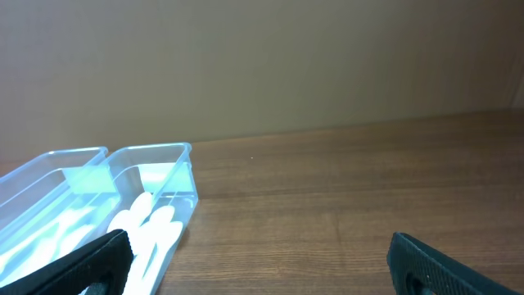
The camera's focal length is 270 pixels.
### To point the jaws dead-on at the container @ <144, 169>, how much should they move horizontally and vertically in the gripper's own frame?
19.3 centimeters left, 14.6 centimeters down.

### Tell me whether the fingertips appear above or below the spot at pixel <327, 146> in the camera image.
Below.

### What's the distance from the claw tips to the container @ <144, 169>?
39.4 centimeters.

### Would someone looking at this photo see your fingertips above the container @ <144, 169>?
No.

